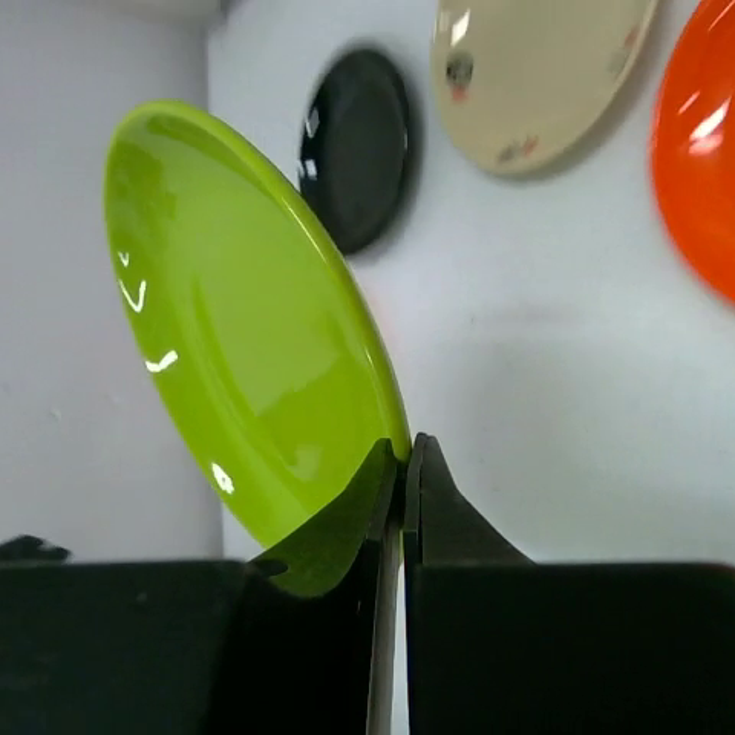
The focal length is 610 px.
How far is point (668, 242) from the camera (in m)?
0.262
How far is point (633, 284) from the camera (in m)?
0.276
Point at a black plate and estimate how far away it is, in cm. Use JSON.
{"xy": [356, 149], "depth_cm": 43.6}
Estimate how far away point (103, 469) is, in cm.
68.7
